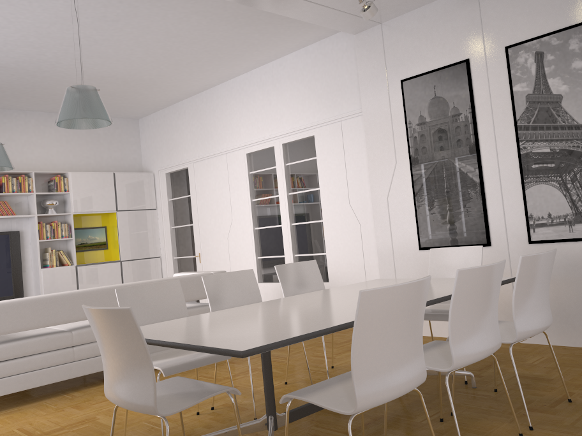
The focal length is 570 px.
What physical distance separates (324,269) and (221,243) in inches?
82.0

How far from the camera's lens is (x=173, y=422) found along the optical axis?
378 cm

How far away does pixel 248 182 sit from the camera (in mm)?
8017

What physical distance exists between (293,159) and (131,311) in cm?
522

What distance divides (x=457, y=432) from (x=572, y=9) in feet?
12.1

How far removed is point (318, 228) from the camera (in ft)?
23.4

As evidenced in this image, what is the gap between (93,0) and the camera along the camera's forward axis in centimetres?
521

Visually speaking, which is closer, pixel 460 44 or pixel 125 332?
pixel 125 332

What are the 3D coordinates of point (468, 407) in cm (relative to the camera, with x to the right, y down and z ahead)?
(109, 116, 350)

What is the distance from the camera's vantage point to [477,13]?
5.21 m

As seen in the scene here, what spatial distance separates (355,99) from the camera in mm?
6525

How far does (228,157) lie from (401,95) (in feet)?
10.6

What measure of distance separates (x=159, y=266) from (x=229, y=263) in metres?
1.93

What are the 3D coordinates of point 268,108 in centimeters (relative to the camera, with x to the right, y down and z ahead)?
(-30, -149, 763)

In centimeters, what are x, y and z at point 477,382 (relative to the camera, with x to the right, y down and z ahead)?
(131, 116, 400)

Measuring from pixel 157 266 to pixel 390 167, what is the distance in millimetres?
5215

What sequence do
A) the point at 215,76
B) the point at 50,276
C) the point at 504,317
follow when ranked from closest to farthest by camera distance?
the point at 504,317 → the point at 215,76 → the point at 50,276

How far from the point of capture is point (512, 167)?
505 centimetres

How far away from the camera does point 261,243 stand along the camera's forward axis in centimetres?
794

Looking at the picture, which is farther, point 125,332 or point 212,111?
point 212,111

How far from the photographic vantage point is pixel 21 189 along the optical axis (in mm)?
8416

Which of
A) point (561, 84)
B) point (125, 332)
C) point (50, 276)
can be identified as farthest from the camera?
point (50, 276)

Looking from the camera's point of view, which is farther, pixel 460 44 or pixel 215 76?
pixel 215 76
